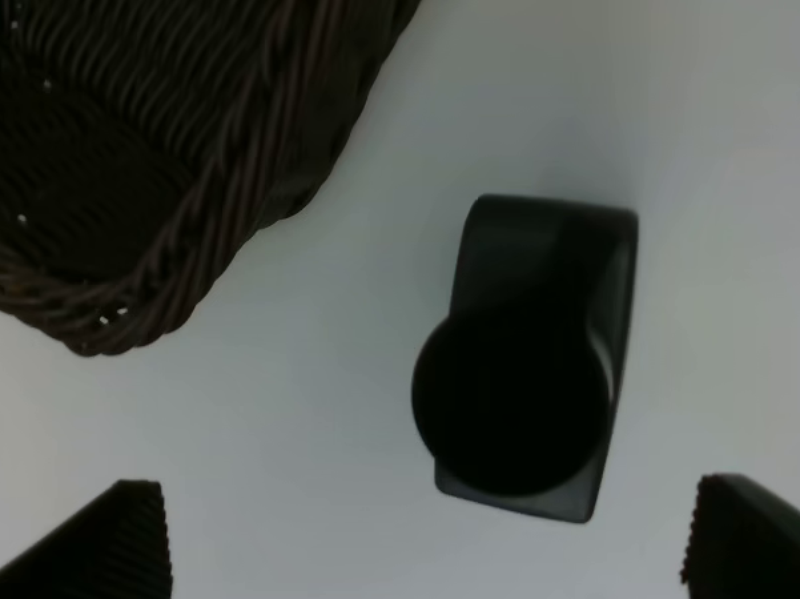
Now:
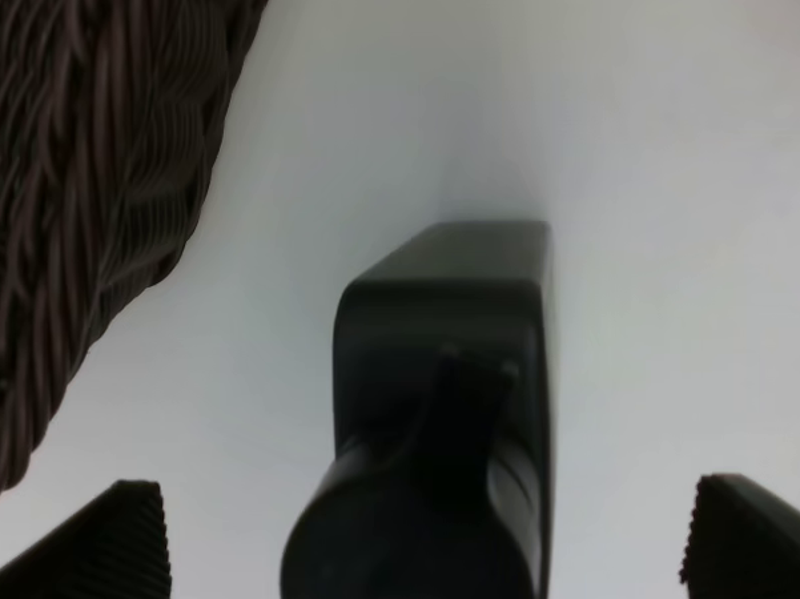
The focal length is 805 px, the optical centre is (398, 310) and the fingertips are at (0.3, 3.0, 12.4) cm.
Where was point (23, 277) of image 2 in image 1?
[225, 155]
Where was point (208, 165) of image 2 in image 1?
[350, 125]
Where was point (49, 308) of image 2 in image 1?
[241, 182]
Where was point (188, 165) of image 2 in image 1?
[339, 117]
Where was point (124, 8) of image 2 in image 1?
out of view
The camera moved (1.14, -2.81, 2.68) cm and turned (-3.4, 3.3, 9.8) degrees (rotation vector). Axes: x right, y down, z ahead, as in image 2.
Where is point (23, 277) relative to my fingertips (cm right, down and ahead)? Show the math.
In image 1: (225, 155)
Lens distortion: small
Without the rotation = (225, 155) rotated by (3.4, -3.3, -9.8) degrees = (145, 139)
Shift in y = 139 - 277 = -138 px
Pixels from centre = 139 - 310 = -171 px
Depth = (focal length · move down - pixels from centre · move ahead) / shift = (805 · (-2.81) - (-171) · 2.68) / (-138) = (-2262.05 - (-458.28)) / (-138) = -1803.77 / (-138) = 13.1 cm
Right of the camera = (x - centre x) · depth / focal length = (23 - 398) · 13.1 / 805 = -6.1 cm
Down from the camera = (y - centre y) · depth / focal length = (277 - 310) · 13.1 / 805 = -0.5 cm
Offset = (right, down, depth) - fingertips = (-6.1, -0.5, 13.1) - (0.3, 3.0, 12.4) = (-6.4, -3.5, 0.7) cm
Between the fingers? no
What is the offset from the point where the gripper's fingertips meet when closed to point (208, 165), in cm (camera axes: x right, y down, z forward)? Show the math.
In image 1: (350, 125)
Lens distortion: small
Without the rotation = (350, 125) rotated by (3.4, -3.3, -9.8) degrees = (267, 88)
Shift in y = 88 - 165 = -77 px
Pixels from centre = 88 - 310 = -222 px
Depth = (focal length · move down - pixels from centre · move ahead) / shift = (805 · (-2.81) - (-222) · 2.68) / (-77) = (-2262.05 - (-594.96)) / (-77) = -1667.09 / (-77) = 21.7 cm
Right of the camera = (x - centre x) · depth / focal length = (208 - 398) · 21.7 / 805 = -5.1 cm
Down from the camera = (y - centre y) · depth / focal length = (165 - 310) · 21.7 / 805 = -3.9 cm
Offset = (right, down, depth) - fingertips = (-5.1, -3.9, 21.7) - (0.3, 3.0, 12.4) = (-5.4, -6.9, 9.3) cm
Between the fingers? no
